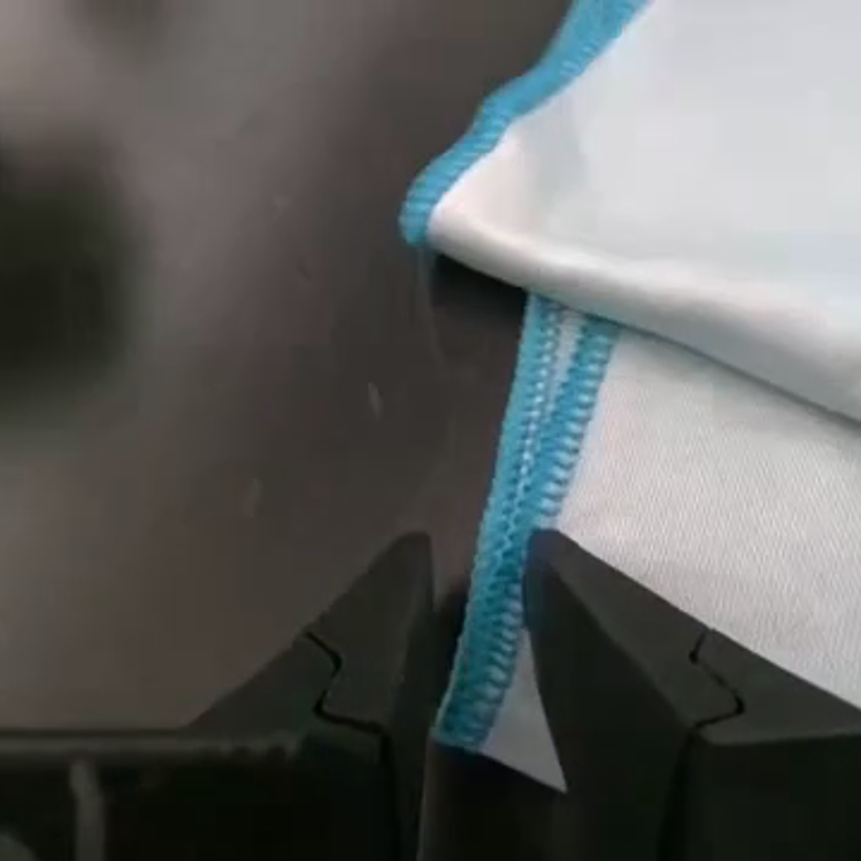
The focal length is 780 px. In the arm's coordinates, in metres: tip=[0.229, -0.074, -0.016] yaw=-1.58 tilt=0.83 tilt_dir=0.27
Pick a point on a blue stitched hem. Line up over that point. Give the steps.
Blue stitched hem: pixel (484, 682)
Going straight down, the gripper lands at: (484, 574)
Error right in the image ≈ -0.001 m
Error up in the image ≈ -0.015 m
Image right, in the arm's axes = (cos(yaw), sin(yaw)) = (cos(-1.58), sin(-1.58)) = (-0.009, -1.000)
Image up, in the arm's axes = (-sin(yaw), cos(yaw)) = (1.000, -0.009)
Move = error right · image right + error up · image up = -0.001 · (-0.009, -1.000) + (-0.015) · (1.000, -0.009) = (-0.015, 0.001) m
Goal = tip + move = (0.229, -0.074) + (-0.015, 0.001) = (0.214, -0.073) m
Distance to move = √((-0.015)² + 0.001²) = 0.015 m
Lined up before the move (within 0.02 m)? 0.015 < 0.02, so yes
